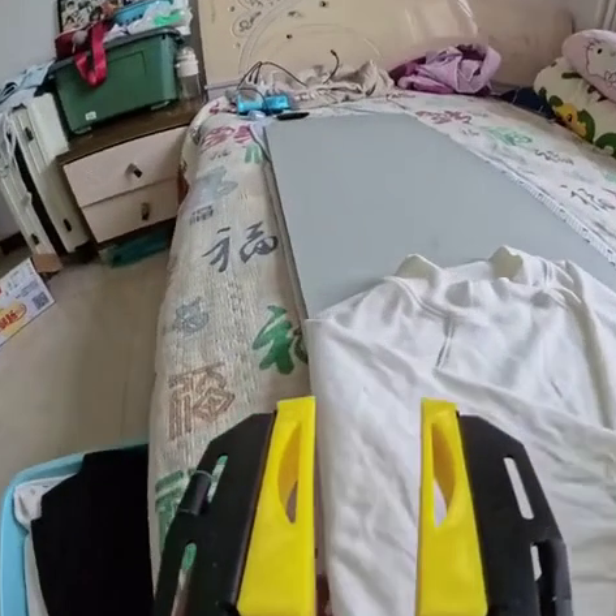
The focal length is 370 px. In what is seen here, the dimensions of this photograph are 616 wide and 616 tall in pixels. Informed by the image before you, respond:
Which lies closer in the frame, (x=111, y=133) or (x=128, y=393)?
(x=128, y=393)

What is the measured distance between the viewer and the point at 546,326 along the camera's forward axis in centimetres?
33.0

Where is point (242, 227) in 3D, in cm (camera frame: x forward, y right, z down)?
(59.0, -10.5, -13.1)

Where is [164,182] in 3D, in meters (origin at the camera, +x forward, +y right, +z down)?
(1.330, -0.543, -0.484)

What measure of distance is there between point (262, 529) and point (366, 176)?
67.4 cm

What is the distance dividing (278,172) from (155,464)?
577 mm

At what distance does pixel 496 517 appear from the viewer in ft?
0.209

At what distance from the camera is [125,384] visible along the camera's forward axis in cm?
102.5

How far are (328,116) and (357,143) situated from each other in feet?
1.059

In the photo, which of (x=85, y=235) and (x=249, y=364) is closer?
(x=249, y=364)

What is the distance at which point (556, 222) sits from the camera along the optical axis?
0.526 m

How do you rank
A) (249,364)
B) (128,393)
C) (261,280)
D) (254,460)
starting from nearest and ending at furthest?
(254,460) → (249,364) → (261,280) → (128,393)

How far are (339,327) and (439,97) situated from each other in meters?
1.461

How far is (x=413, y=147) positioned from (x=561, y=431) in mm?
740

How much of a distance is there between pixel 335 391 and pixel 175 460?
6.26 inches

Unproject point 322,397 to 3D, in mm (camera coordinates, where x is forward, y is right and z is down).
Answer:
(277, 10, 69)

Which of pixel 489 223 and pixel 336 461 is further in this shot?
pixel 489 223

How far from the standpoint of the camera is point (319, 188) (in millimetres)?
633

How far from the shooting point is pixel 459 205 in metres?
0.566

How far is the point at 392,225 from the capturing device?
0.515 meters

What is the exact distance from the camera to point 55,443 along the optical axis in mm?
886

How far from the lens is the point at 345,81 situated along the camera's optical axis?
1.325m

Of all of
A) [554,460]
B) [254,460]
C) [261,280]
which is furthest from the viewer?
[261,280]
